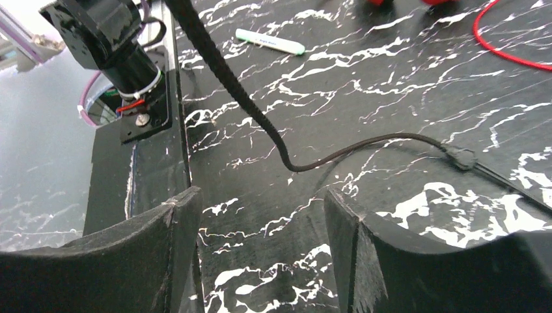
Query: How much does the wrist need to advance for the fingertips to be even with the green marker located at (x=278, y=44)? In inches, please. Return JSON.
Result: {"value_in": 10.9}
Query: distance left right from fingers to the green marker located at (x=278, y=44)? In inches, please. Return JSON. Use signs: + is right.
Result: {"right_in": 0.6}
